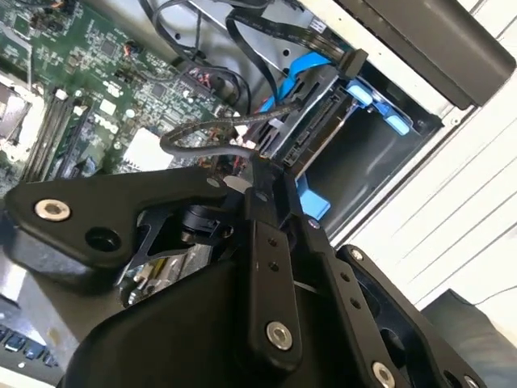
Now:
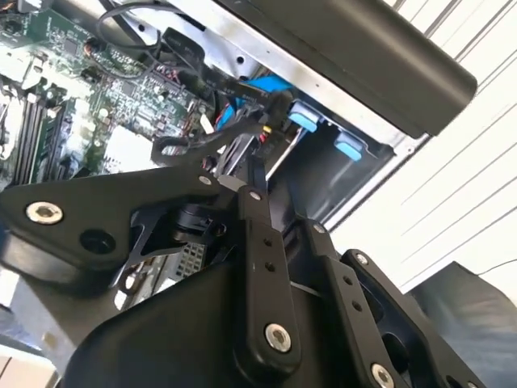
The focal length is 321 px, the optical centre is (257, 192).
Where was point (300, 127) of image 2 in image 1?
[354, 101]
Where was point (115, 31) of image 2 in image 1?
[153, 37]
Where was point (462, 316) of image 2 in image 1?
[461, 350]
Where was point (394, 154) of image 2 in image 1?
[442, 125]
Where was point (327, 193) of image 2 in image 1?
[364, 179]
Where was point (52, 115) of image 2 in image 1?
[79, 113]
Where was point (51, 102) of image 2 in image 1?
[78, 100]
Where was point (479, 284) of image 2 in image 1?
[475, 316]
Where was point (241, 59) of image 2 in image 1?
[286, 52]
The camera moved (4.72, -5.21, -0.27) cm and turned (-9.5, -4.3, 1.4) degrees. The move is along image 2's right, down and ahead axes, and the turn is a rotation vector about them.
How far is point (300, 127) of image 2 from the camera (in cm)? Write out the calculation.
In image 1: (354, 101)
Lens distortion: small
With the camera's turn undone = (354, 101) rotated by (9.5, 4.3, -1.4) degrees = (385, 34)
Parallax in y = 34 − 127 = -93 px
Pixels from centre = 34 − 192 = -158 px
Depth = (focal length × move down − pixels from centre × move ahead) ÷ parallax = (321 × (-5.21) − (-158) × (-0.27)) ÷ (-93) = (-1672.41 − 42.66) ÷ (-93) = -1715.07 ÷ (-93) = 18.4 cm
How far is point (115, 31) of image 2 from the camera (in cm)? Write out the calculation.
In image 1: (153, 37)
Lens distortion: small
With the camera's turn undone = (153, 37) rotated by (9.5, 4.3, -1.4) degrees = (165, -28)
Parallax in y = -28 − 31 = -59 px
Pixels from centre = -28 − 192 = -220 px
Depth = (focal length × move down − pixels from centre × move ahead) ÷ parallax = (321 × (-5.21) − (-220) × (-0.27)) ÷ (-59) = (-1672.41 − 59.4) ÷ (-59) = -1731.81 ÷ (-59) = 29.4 cm
